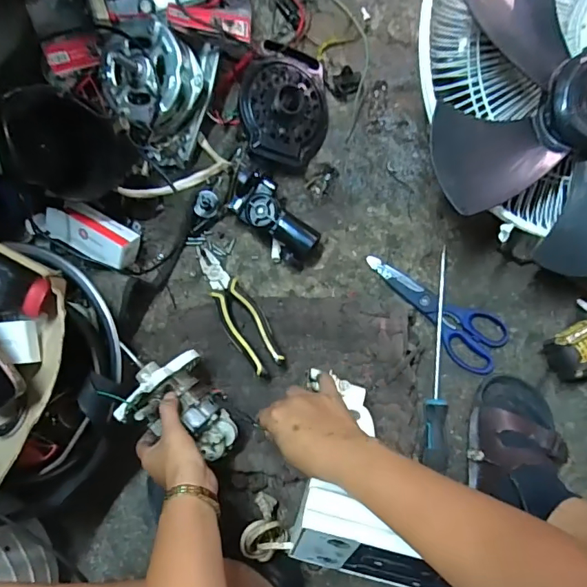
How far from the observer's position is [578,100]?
0.53m

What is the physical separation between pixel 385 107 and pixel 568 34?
0.20 metres

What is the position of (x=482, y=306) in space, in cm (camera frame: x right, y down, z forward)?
(24.2, 2.4, 62.2)

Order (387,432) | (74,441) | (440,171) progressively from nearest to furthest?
(74,441)
(440,171)
(387,432)

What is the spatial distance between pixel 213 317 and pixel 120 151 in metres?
0.23

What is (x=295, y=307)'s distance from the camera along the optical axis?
616mm

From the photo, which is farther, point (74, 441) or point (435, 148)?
point (435, 148)

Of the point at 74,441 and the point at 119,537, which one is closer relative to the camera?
the point at 74,441

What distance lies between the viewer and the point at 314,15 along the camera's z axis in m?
0.69

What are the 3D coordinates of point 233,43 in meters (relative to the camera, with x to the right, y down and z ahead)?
(-0.074, -0.286, 0.626)

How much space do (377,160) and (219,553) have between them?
0.52m

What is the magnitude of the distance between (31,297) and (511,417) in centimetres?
54.5

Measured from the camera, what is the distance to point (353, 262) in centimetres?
64.6

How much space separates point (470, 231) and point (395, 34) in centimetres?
27.1

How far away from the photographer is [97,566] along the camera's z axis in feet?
1.95

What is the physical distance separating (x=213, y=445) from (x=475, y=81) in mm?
501

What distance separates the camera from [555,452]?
0.54 m

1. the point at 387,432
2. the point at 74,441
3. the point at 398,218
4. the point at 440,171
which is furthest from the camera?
the point at 398,218

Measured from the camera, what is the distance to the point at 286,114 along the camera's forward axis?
631mm

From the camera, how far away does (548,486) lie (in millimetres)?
486

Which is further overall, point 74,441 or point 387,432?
point 387,432

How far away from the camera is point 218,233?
664 millimetres

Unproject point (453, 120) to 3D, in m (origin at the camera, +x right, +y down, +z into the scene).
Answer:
(0.164, -0.169, 0.538)
